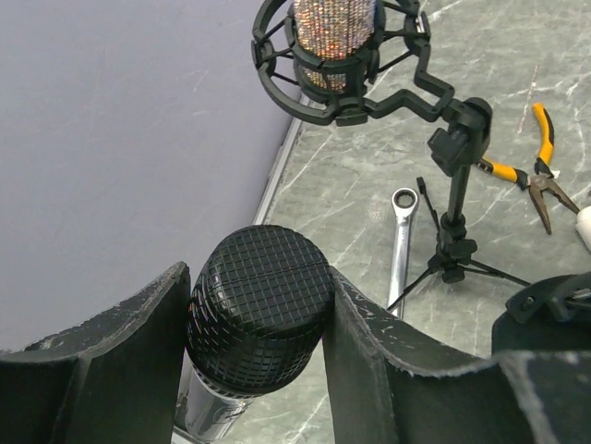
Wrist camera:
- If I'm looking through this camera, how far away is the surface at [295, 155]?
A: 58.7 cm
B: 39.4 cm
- A
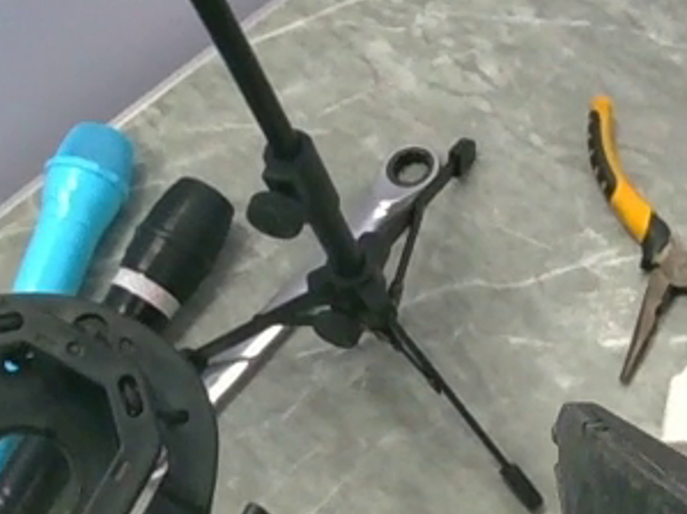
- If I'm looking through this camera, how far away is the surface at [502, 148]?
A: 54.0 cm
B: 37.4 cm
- A
